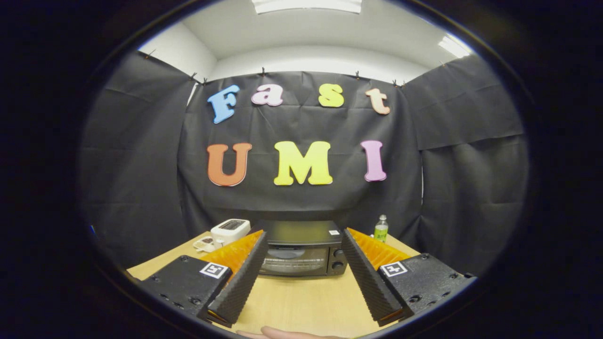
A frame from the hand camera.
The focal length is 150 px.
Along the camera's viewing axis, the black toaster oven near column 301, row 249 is 15.2in out.
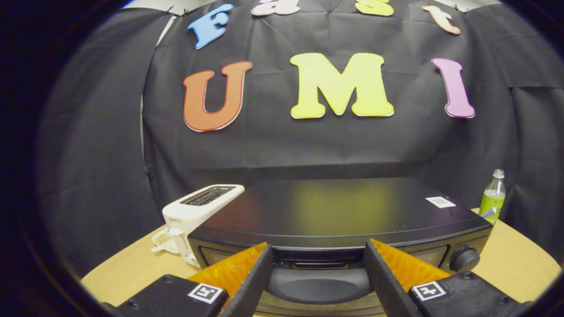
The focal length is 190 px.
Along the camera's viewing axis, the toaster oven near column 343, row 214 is 7.4in out.
